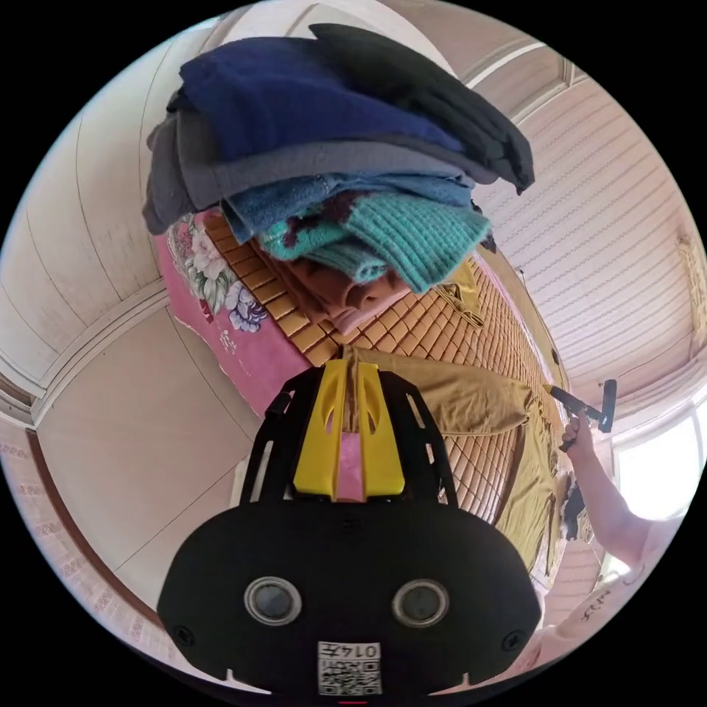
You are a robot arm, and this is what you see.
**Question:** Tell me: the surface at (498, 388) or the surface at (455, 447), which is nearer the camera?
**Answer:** surface at (455, 447)

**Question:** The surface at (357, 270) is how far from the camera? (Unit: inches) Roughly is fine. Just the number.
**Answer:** 6

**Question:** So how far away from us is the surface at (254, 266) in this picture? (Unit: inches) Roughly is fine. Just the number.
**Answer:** 10

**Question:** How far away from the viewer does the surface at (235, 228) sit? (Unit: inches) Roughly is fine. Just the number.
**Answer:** 5

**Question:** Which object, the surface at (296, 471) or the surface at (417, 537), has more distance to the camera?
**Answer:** surface at (296, 471)

